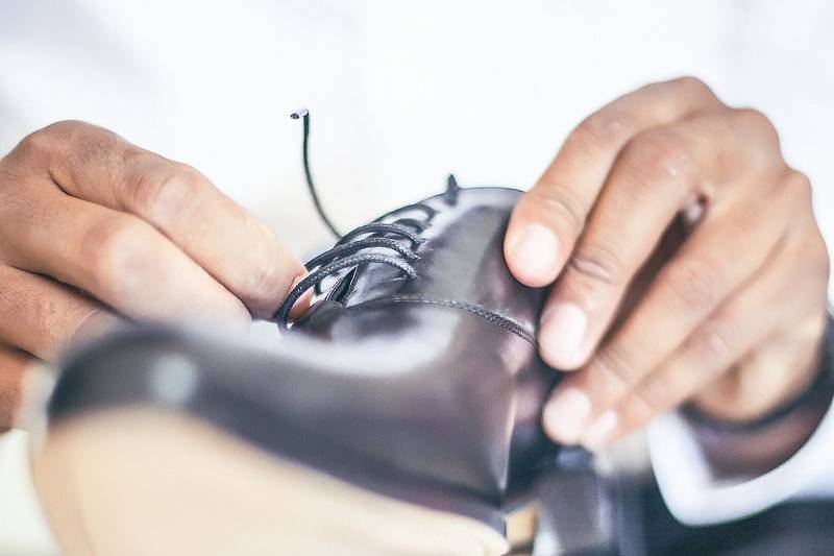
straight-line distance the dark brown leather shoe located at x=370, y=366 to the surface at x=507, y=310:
7.6 cm
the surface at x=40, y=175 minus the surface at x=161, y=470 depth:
15.8 cm
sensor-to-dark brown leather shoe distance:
39.3 cm
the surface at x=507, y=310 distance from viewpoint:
44.5 cm
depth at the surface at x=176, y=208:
44.5 cm
